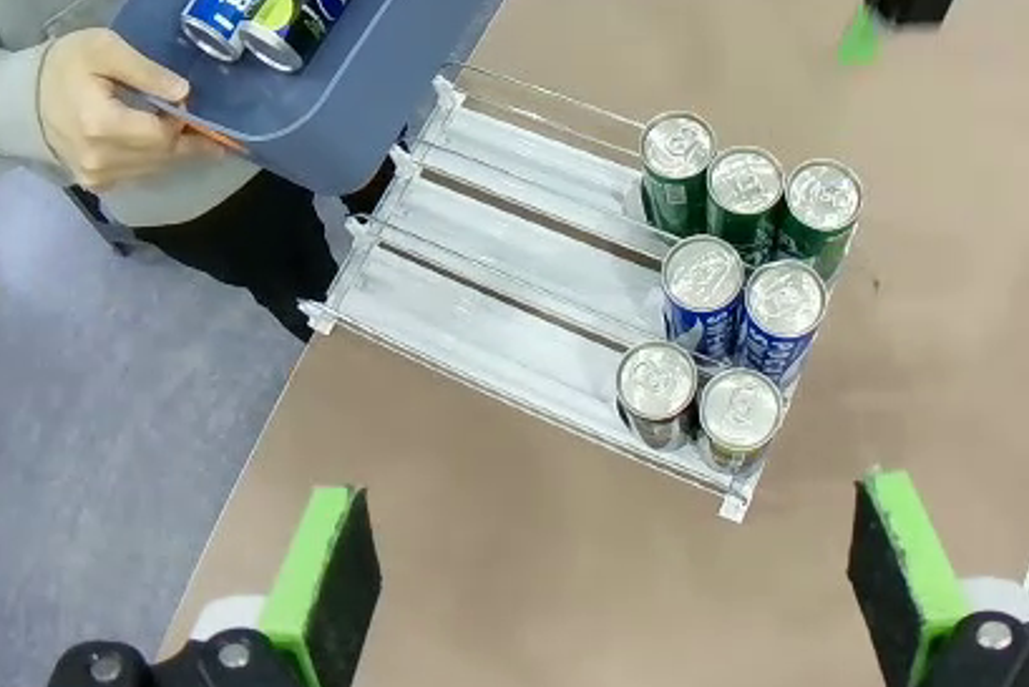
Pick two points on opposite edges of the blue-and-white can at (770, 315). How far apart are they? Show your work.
Physical size ≈ 4.6 cm
Edges: (746, 305), (813, 333)
Size in pixels = √((813 - 746)² + (333 - 305)²) = 73 px
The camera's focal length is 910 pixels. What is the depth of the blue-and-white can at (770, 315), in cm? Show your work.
Distance = focal length × physical size / size in pixels = 910 × 4.6 / 73 = 57.3 cm
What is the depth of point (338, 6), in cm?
57.4
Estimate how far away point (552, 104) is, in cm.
79.5
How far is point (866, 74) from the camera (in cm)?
78.5
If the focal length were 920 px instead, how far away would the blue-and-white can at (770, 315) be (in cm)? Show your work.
Distance = focal length × physical size / size in pixels = 920 × 4.6 / 73 = 58.0 cm
